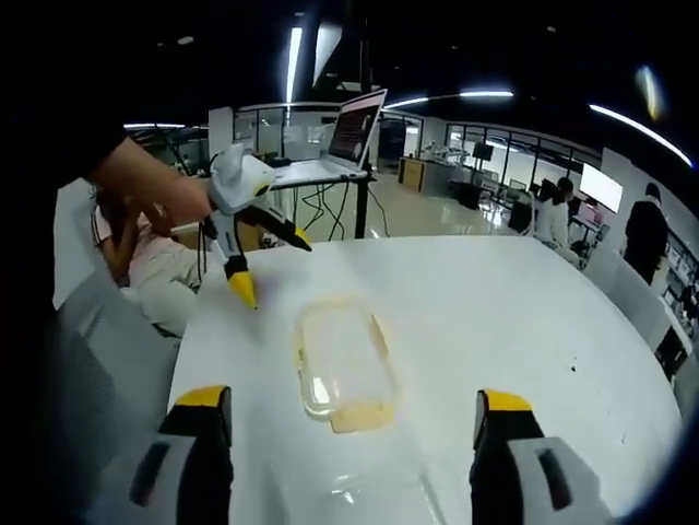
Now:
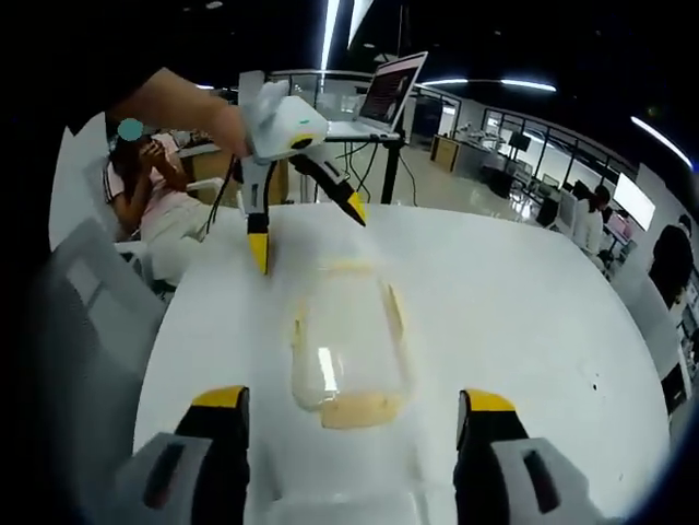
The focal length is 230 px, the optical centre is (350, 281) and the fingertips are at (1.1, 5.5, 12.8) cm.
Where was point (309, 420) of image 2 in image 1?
[321, 428]
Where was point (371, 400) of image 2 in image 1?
[369, 407]
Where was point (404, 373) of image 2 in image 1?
[394, 383]
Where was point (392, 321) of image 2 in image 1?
[377, 341]
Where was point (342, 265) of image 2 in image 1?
[325, 299]
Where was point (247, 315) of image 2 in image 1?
[252, 349]
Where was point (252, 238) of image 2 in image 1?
[238, 277]
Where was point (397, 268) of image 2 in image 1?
[376, 296]
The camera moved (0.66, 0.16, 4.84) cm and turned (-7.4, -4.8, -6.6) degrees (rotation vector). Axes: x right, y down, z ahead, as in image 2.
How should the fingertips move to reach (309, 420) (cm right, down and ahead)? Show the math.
In image 1: (321, 428)
Lens distortion: too large to triangulate
Depth ≈ 16.4 cm
Right of the camera ≈ -3.4 cm
Down from the camera ≈ 11.5 cm
Offset = (right, down, depth) - fingertips = (-3.4, 11.5, 16.4) - (1.1, 5.5, 12.8) = (-4.5, 6.0, 3.6) cm
Between the fingers? no
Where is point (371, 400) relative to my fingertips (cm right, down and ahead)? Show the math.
In image 1: (369, 407)
Lens distortion: too large to triangulate
Depth ≈ 18.3 cm
Right of the camera ≈ 1.9 cm
Down from the camera ≈ 10.4 cm
Offset = (right, down, depth) - fingertips = (1.9, 10.4, 18.3) - (1.1, 5.5, 12.8) = (0.8, 4.9, 5.5) cm
Between the fingers? no
